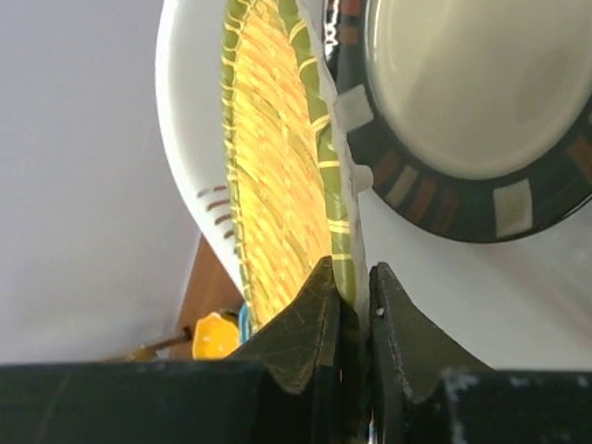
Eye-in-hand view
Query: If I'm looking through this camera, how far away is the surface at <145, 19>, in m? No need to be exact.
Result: 0.45 m
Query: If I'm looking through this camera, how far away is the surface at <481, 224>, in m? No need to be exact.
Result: 0.27 m
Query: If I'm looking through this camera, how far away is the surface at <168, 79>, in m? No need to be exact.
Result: 0.33 m
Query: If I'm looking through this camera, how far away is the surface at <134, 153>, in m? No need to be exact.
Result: 0.56 m
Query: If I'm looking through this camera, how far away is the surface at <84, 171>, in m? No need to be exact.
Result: 0.55 m
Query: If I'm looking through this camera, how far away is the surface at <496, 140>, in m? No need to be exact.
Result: 0.27 m
